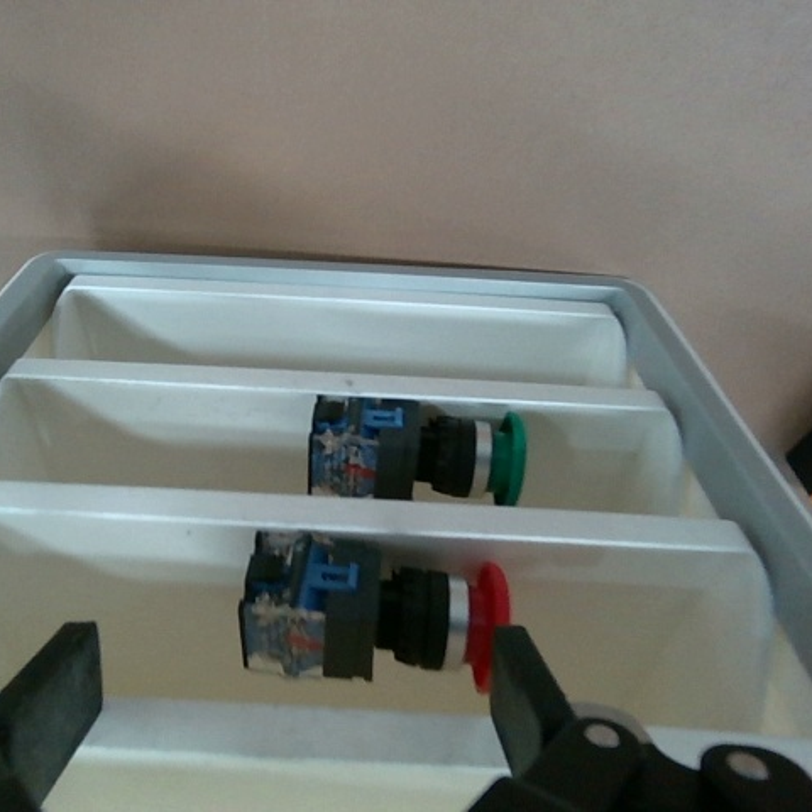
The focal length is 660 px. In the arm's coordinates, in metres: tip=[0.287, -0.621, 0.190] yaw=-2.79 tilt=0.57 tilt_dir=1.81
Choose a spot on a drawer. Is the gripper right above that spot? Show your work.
Drawer: pixel (334, 508)
Where the gripper would land: (309, 562)
Gap right in the picture ≈ 0.006 m
Gap up in the picture ≈ 0.008 m
Picture right, in the arm's axes = (cos(yaw), sin(yaw)) = (cos(-2.79), sin(-2.79)) = (-0.939, -0.344)
Picture up, in the arm's axes = (-sin(yaw), cos(yaw)) = (0.344, -0.939)
Move = gap right × picture right + gap up × picture up = 0.006 × (-0.939, -0.344) + 0.008 × (0.344, -0.939) = (-0.003, -0.010) m
Target = tip + move = (0.287, -0.621) + (-0.003, -0.010) = (0.284, -0.631) m
Length of the move = √((-0.003)² + (-0.010)²) = 0.010 m
Lined up (within 0.02 m)? 0.010 < 0.02, so yes
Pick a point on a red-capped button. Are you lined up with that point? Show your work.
Red-capped button: pixel (376, 609)
Where the gripper would land: (309, 562)
Gap right in the picture ≈ 0.020 m
Gap up in the picture ≈ -0.009 m
Picture right, in the arm's axes = (cos(yaw), sin(yaw)) = (cos(-2.79), sin(-2.79)) = (-0.939, -0.344)
Picture up, in the arm's axes = (-sin(yaw), cos(yaw)) = (0.344, -0.939)
Move = gap right × picture right + gap up × picture up = 0.020 × (-0.939, -0.344) + (-0.009) × (0.344, -0.939) = (-0.022, 0.002) m
Target = tip + move = (0.287, -0.621) + (-0.022, 0.002) = (0.265, -0.619) m
Length of the move = √((-0.022)² + 0.002²) = 0.022 m
Lined up (within 0.02 m)? 0.022 ≥ 0.02, so no
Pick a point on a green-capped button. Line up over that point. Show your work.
Green-capped button: pixel (418, 455)
Where the gripper would land: (309, 562)
Gap right in the picture ≈ 0.034 m
Gap up in the picture ≈ -0.007 m, after correcting for the viewing angle (in raw pixels, the point is above the landing spot)
Picture right, in the arm's axes = (cos(yaw), sin(yaw)) = (cos(-2.79), sin(-2.79)) = (-0.939, -0.344)
Picture up, in the arm's axes = (-sin(yaw), cos(yaw)) = (0.344, -0.939)
Move = gap right × picture right + gap up × picture up = 0.034 × (-0.939, -0.344) + (-0.007) × (0.344, -0.939) = (-0.034, -0.005) m
Target = tip + move = (0.287, -0.621) + (-0.034, -0.005) = (0.253, -0.626) m
Length of the move = √((-0.034)² + (-0.005)²) = 0.034 m
Lined up already (within 0.02 m)? 0.034 ≥ 0.02, so no
